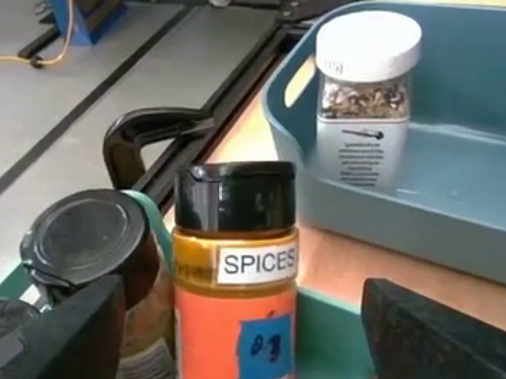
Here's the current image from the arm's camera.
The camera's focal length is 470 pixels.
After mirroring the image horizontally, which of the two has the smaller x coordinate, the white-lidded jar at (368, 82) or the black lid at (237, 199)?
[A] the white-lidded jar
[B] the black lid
A

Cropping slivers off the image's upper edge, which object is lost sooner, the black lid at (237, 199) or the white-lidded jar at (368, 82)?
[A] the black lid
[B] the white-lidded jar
B

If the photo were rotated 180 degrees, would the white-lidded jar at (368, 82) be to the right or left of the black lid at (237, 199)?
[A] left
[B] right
A

